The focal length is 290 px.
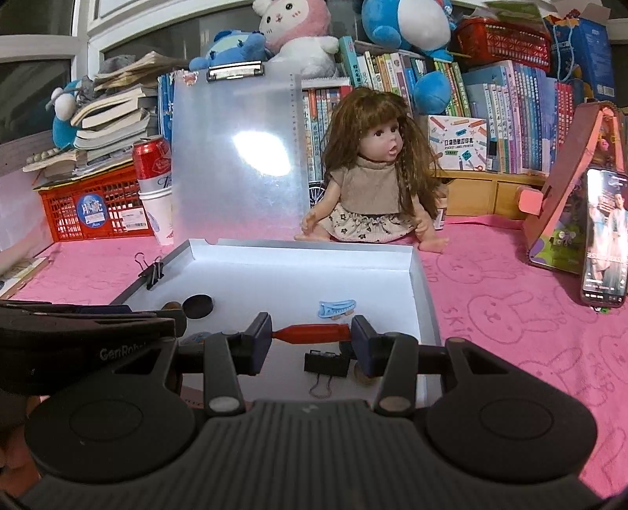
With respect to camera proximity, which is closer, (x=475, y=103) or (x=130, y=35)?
(x=475, y=103)

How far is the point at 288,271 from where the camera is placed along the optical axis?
0.349 metres

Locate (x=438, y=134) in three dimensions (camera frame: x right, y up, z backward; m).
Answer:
(0.218, 0.197, -0.440)

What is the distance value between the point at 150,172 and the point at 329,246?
300 millimetres

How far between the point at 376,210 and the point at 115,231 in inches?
20.43

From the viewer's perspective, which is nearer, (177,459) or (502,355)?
(177,459)

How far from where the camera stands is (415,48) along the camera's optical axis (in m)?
0.435

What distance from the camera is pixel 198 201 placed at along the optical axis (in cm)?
44.5

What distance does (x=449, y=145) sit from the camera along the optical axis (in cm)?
44.5

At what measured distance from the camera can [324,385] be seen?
0.200 m

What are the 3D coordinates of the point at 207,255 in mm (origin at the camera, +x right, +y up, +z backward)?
(-143, -8, -385)

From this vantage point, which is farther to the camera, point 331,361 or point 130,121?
point 130,121

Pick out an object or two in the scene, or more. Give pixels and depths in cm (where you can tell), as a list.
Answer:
- black binder clip (326, 363): 20.7 cm
- tray (298, 251): 35.8 cm
- pink stand (558, 171)

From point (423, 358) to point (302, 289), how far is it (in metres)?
0.235

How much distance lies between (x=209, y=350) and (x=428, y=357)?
6.9cm

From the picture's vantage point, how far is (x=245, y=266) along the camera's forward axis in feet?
1.203

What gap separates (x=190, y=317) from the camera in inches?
10.83

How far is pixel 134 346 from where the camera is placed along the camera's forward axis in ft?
0.275
